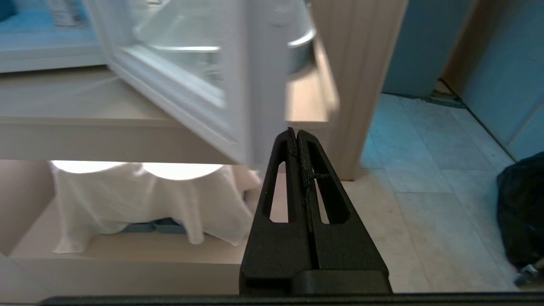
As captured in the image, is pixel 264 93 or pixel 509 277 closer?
pixel 264 93

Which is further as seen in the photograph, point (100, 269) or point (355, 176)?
point (355, 176)

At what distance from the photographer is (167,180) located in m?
0.652

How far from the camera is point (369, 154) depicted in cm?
156.4

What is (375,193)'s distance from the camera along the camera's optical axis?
4.555ft

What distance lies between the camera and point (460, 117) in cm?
178.0

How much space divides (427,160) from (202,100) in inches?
60.64

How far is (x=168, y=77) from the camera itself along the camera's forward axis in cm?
35.2

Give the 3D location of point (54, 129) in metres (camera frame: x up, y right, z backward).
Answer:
(0.038, -0.342, -0.429)

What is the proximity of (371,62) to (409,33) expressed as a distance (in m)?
0.985

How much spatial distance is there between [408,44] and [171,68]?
6.129 ft

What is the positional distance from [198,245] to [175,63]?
565 mm

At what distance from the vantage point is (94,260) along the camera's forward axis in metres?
0.763

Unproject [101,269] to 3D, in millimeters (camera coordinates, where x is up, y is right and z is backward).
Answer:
(-331, -497, -794)

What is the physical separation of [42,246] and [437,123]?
6.541ft

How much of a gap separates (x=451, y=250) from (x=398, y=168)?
46.4cm

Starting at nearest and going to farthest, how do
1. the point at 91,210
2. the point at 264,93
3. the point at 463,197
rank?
the point at 264,93 → the point at 91,210 → the point at 463,197

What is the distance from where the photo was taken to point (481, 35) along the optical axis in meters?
1.795

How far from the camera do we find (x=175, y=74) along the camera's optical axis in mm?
358

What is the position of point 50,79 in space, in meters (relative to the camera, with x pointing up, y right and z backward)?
(0.131, -0.395, -0.486)

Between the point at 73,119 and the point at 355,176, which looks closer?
the point at 73,119

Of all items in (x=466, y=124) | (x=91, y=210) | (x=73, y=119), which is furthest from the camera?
(x=466, y=124)

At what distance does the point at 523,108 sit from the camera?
151.6cm
